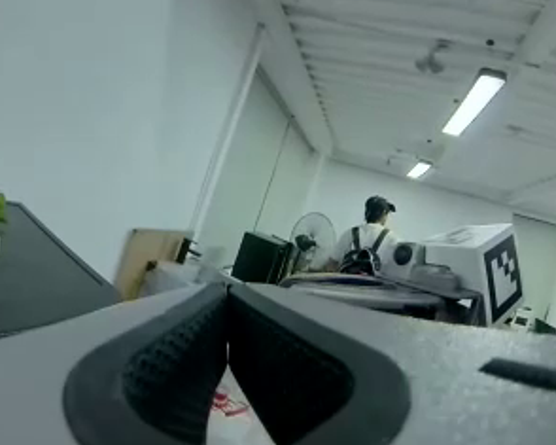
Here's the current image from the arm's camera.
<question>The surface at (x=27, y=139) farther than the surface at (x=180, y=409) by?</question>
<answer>64.1 centimetres, approximately.</answer>
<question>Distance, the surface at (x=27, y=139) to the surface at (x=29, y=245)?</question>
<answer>About 58.1 centimetres.</answer>
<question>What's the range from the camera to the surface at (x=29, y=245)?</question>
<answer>It's about 44.0 centimetres away.</answer>
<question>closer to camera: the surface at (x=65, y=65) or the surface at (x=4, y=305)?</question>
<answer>The surface at (x=4, y=305) is closest.</answer>
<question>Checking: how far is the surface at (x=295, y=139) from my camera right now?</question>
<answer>404.7 centimetres.</answer>
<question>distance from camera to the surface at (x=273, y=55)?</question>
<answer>234.9 centimetres, roughly.</answer>
